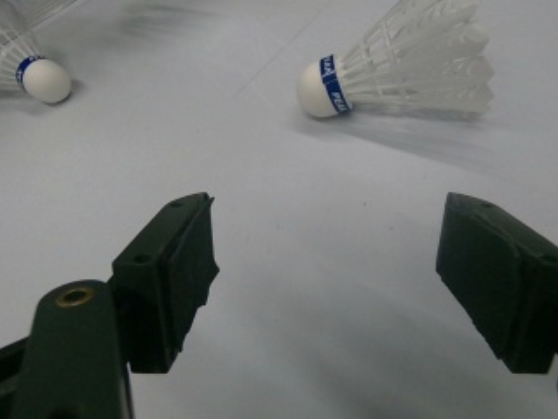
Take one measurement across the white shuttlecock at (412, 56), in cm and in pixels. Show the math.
True size ≈ 6.4 cm
Edge pixels: (320, 59), (477, 55)
Size in pixels = √((477 − 320)² + (59 − 55)²) = 157 px
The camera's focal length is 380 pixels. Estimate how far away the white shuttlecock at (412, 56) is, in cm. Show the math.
Distance = focal length × true size ÷ size in pixels = 380 × 6.4 ÷ 157 = 15.5 cm
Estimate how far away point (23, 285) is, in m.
0.16
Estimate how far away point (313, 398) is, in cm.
11.0
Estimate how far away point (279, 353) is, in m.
0.12
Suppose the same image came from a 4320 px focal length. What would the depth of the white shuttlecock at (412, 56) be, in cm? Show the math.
Distance = focal length × true size ÷ size in pixels = 4320 × 6.4 ÷ 157 = 176.1 cm
